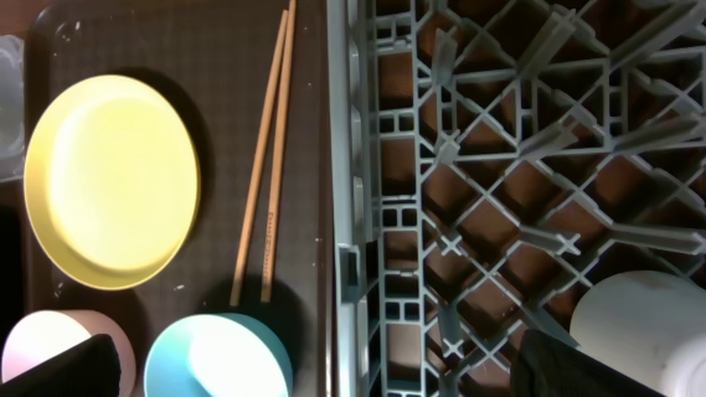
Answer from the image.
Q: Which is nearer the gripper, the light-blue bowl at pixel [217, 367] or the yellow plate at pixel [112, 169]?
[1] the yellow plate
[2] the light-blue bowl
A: [2] the light-blue bowl
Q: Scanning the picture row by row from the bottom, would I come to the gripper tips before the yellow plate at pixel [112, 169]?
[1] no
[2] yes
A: [2] yes
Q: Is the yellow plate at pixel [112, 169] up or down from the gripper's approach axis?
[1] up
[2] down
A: [2] down
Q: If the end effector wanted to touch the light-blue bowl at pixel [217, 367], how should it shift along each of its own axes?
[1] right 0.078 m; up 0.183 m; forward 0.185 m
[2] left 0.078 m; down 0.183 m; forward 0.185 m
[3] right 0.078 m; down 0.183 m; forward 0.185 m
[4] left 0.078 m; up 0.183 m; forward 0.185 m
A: [2] left 0.078 m; down 0.183 m; forward 0.185 m
